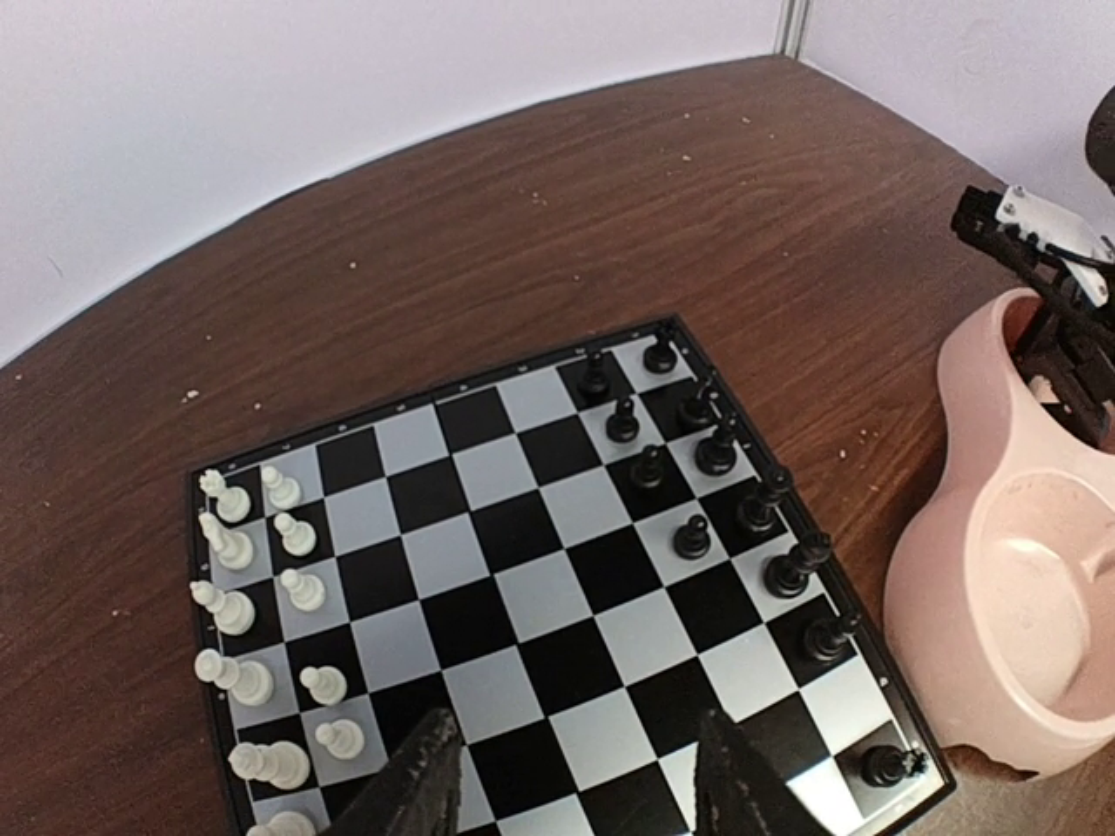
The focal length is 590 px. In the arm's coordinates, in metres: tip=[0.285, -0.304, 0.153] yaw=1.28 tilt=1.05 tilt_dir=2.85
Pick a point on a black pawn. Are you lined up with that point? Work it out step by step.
Black pawn: at (690, 539)
Spot straight below the gripper: (581, 772)
Offset right in the image ~ 0.045 m
Offset up in the image ~ 0.092 m
Image right, in the arm's axes = (cos(yaw), sin(yaw)) = (cos(1.28), sin(1.28)) = (0.287, 0.958)
Image up, in the arm's axes = (-sin(yaw), cos(yaw)) = (-0.958, 0.287)
Move = offset right * image right + offset up * image up = 0.045 * (0.287, 0.958) + 0.092 * (-0.958, 0.287) = (-0.075, 0.070) m
New position = tip + move = (0.285, -0.304) + (-0.075, 0.070) = (0.210, -0.234) m
Distance to move = sqrt((-0.075)**2 + 0.070**2) = 0.103 m
Lined up (within 0.02 m)? 0.103 >= 0.02, so no
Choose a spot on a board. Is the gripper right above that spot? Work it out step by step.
Board: at (509, 587)
Spot straight below the gripper: (581, 772)
Offset right in the image ~ -0.030 m
Offset up in the image ~ 0.075 m
Image right, in the arm's axes = (cos(yaw), sin(yaw)) = (cos(1.28), sin(1.28)) = (0.287, 0.958)
Image up, in the arm's axes = (-sin(yaw), cos(yaw)) = (-0.958, 0.287)
Move = offset right * image right + offset up * image up = -0.030 * (0.287, 0.958) + 0.075 * (-0.958, 0.287) = (-0.080, -0.007) m
New position = tip + move = (0.285, -0.304) + (-0.080, -0.007) = (0.205, -0.311) m
Distance to move = sqrt((-0.080)**2 + (-0.007)**2) = 0.080 m
Lined up (within 0.02 m)? 0.080 >= 0.02, so no
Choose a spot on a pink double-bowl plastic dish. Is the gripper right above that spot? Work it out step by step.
Pink double-bowl plastic dish: at (1000, 582)
Spot straight below the gripper: (581, 772)
Offset right in the image ~ 0.211 m
Offset up in the image ~ 0.067 m
Image right, in the arm's axes = (cos(yaw), sin(yaw)) = (cos(1.28), sin(1.28)) = (0.287, 0.958)
Image up, in the arm's axes = (-sin(yaw), cos(yaw)) = (-0.958, 0.287)
Move = offset right * image right + offset up * image up = 0.211 * (0.287, 0.958) + 0.067 * (-0.958, 0.287) = (-0.004, 0.221) m
New position = tip + move = (0.285, -0.304) + (-0.004, 0.221) = (0.281, -0.083) m
Distance to move = sqrt((-0.004)**2 + 0.221**2) = 0.221 m
Lined up (within 0.02 m)? 0.221 >= 0.02, so no
